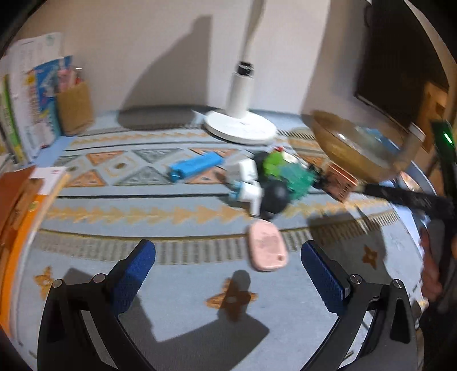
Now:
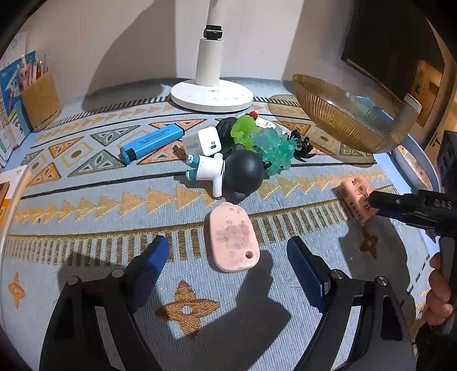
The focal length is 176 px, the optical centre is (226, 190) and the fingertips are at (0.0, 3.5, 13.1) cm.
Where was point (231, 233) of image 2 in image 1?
[267, 241]
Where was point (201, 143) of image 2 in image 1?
[242, 172]
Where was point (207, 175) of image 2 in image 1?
[248, 198]
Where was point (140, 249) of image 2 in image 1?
[193, 252]
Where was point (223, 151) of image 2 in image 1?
[257, 179]
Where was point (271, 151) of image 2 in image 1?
[294, 181]
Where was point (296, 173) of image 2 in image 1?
[313, 199]
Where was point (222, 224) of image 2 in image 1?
[260, 235]
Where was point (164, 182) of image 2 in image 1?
[210, 201]
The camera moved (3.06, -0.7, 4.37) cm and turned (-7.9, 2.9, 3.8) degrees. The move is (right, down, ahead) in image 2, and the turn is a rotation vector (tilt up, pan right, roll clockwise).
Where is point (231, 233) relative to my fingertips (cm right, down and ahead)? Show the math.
Same point in image 1: (267, 241)
Lens distortion: too large to triangulate
Depth by eye: about 12.8 cm
Right of the camera = (x - centre x) * depth / focal length = (231 - 226) * 12.8 / 176 = 0.4 cm
Down from the camera = (y - centre y) * depth / focal length = (233 - 190) * 12.8 / 176 = 3.1 cm
From the fingertips = (right, down, depth) - fingertips = (0.4, 3.1, 12.8) - (0.0, 3.5, 13.1) = (0.4, -0.4, -0.3) cm
Between the fingers? yes
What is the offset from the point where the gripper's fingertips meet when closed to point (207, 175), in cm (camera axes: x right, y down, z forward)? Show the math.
Same point in image 1: (248, 198)
Lens distortion: small
Without the rotation = (248, 198) rotated by (7.9, -2.9, -3.8) degrees = (239, 173)
Disparity in x = 239 - 207 = 32 px
Pixels from centre = 239 - 226 = 13 px
Depth = (focal length * move right - pixels from centre * move ahead) / disparity = (176 * 3.06 - 13 * 4.37) / 32 = (538.56 - 56.81) / 32 = 481.75 / 32 = 15.1 cm
Right of the camera = (x - centre x) * depth / focal length = (207 - 226) * 15.1 / 176 = -1.6 cm
Down from the camera = (y - centre y) * depth / focal length = (175 - 190) * 15.1 / 176 = -1.3 cm
From the fingertips = (right, down, depth) - fingertips = (-1.6, -1.3, 15.1) - (0.0, 3.5, 13.1) = (-1.6, -4.8, 2.0) cm
Between the fingers? no
